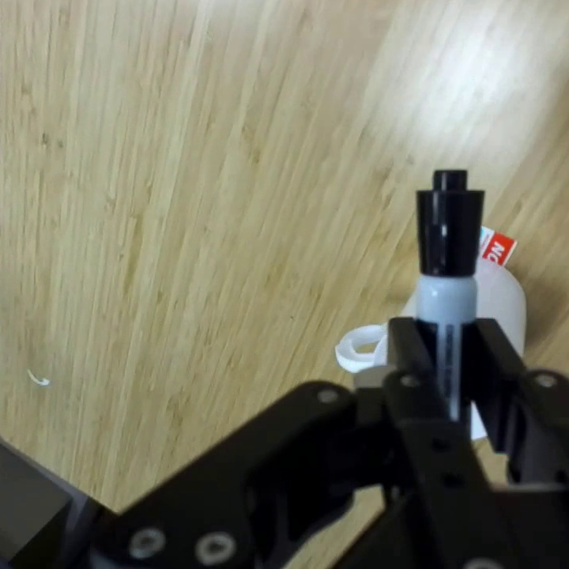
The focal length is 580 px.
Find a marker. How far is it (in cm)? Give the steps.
Position in the image: (450, 204)
Edge pixels: (416, 293), (476, 297)
Span in the image = sqrt((476 - 416)^2 + (297 - 293)^2) = 60 px
Actual span: about 1.6 cm
Distance from the camera = focal length * actual span / span in the image = 580 * 1.6 / 60 = 15.5 cm
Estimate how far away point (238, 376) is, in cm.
44.7
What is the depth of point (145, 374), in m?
0.48
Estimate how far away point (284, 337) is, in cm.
41.2
